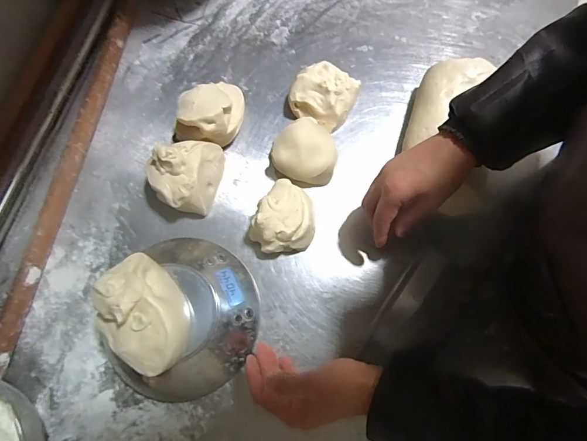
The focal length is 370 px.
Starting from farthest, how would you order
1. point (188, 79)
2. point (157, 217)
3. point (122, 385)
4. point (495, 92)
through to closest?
point (188, 79) → point (157, 217) → point (122, 385) → point (495, 92)

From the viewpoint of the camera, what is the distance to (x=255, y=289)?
47.4cm

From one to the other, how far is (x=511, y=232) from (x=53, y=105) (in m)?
0.645

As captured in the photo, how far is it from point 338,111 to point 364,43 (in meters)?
0.147

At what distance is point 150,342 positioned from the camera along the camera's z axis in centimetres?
36.6

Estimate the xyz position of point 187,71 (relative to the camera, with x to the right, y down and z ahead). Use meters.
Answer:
(-0.164, -0.229, 0.564)

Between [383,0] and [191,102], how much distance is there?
369 mm

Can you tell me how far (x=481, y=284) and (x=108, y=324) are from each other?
0.444 metres

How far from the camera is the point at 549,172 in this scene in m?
0.438

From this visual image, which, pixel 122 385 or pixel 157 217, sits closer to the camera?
pixel 122 385

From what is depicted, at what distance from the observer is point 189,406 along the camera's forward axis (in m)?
0.442

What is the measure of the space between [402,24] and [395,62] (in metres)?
0.073

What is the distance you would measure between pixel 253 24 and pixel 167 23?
0.450 ft

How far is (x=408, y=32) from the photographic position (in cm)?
58.6

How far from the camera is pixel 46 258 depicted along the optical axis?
1.565ft

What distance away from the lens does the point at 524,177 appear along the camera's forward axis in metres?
0.447

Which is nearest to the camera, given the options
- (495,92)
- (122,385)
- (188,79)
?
(495,92)

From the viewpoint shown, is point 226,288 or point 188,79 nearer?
point 226,288

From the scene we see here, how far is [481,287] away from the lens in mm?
471

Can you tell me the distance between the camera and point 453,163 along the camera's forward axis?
364 millimetres

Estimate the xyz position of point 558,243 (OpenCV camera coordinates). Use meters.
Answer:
(0.182, 0.015, 0.251)

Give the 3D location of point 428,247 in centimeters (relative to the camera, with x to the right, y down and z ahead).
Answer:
(18.0, 3.6, 48.6)

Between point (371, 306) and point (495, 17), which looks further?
point (495, 17)
